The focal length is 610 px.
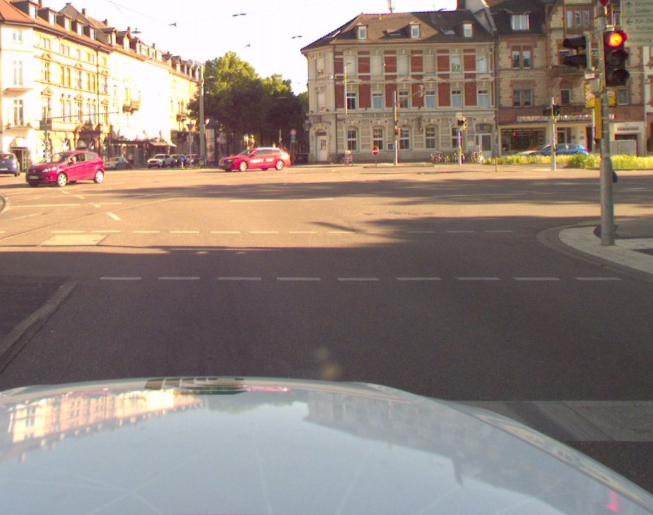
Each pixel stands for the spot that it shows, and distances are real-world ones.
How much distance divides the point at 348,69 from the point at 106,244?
51938 millimetres

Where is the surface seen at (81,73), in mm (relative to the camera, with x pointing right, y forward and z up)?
(-27581, 62805, 20210)

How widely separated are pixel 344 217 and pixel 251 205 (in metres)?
3.07

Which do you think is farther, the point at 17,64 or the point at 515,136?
the point at 515,136

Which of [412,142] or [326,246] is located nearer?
[326,246]

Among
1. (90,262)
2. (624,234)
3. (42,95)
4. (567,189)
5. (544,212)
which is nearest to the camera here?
(90,262)

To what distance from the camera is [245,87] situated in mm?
66267

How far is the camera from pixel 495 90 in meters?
60.5

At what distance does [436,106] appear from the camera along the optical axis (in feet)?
196

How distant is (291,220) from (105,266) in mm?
5593

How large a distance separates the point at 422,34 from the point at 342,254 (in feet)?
179

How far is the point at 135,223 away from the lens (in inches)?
452

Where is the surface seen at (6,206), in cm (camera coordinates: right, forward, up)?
(-854, 1498, 121)

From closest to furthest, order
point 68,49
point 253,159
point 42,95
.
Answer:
point 253,159 < point 42,95 < point 68,49

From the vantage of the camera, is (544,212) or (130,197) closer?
(544,212)

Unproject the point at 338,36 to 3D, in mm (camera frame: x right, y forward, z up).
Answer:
(1133, 57215, 20676)

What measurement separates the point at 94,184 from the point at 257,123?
51.2m

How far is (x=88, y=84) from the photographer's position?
65144mm

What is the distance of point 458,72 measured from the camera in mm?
59428

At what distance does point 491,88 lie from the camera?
6051 cm

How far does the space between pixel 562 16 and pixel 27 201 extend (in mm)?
57062

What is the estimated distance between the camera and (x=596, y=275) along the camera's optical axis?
8138 mm

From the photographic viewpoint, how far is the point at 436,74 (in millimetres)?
59043
